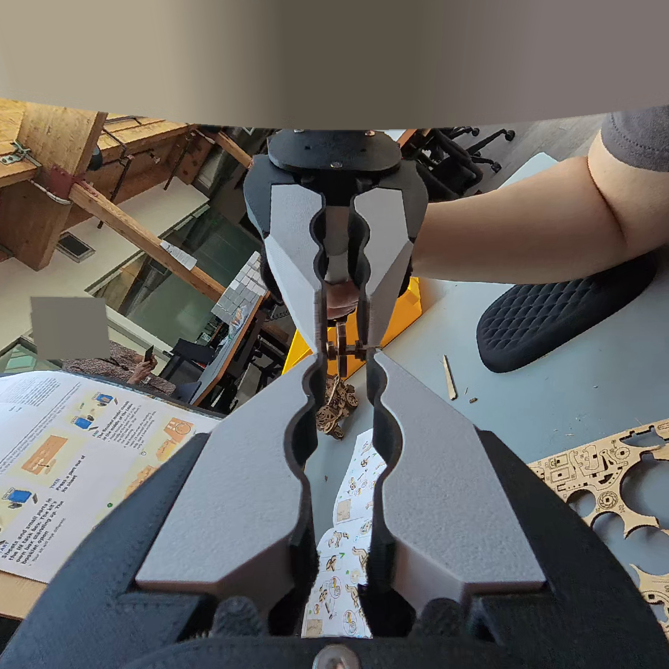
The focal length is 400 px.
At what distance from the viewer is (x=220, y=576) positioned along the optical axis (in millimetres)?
60

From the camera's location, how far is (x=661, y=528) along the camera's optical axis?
0.219m

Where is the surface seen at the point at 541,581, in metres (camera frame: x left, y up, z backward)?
(-0.033, -0.039, -0.057)

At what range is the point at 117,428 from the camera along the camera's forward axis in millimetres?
587

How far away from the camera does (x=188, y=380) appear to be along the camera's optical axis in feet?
12.291

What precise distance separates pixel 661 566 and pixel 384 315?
22.8cm

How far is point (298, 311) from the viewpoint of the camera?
0.547 feet

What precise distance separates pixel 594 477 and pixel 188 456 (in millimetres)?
297

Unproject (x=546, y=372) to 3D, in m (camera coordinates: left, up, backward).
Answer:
(-0.210, -0.041, -0.387)

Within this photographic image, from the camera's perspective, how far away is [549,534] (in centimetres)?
6.5

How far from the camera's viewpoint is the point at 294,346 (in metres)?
0.889

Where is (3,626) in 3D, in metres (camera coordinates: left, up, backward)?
(0.772, -0.686, -0.878)

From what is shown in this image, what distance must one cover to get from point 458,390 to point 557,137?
260.5 cm

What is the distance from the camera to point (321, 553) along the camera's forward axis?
17.80 inches

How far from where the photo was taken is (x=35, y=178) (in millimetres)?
4632

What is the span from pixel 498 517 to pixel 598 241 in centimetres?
36.6
